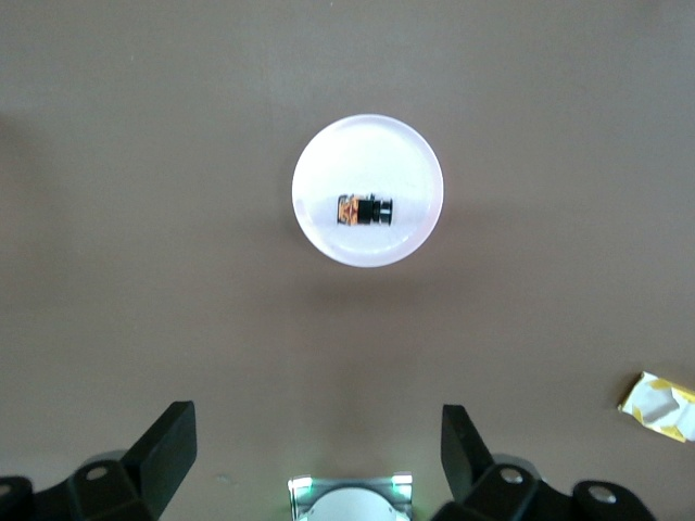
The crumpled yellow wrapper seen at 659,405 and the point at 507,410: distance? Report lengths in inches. 8.3
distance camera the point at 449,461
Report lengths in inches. 5.4
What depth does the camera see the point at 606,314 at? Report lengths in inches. 22.4
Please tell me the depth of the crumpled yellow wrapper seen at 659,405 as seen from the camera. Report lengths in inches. 23.4
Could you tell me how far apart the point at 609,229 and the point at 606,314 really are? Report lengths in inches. 4.7
